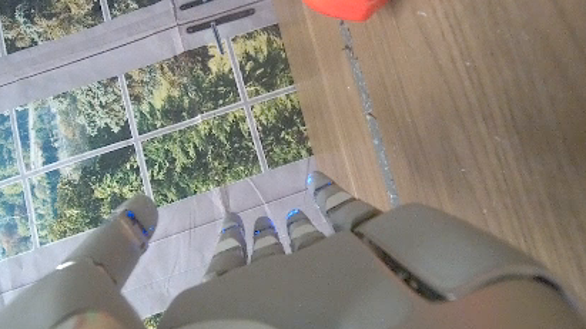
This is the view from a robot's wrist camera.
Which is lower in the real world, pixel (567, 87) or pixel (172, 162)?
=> pixel (567, 87)
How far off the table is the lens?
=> around 0.113 m
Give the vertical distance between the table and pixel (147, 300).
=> around 0.315 m
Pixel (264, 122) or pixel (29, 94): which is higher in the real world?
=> pixel (29, 94)
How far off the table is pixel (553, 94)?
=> around 0.000 m
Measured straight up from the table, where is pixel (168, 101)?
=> around 0.216 m
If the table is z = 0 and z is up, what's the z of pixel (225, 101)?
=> around 0.121 m
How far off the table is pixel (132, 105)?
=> around 0.277 m
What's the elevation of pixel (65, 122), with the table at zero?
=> around 0.396 m
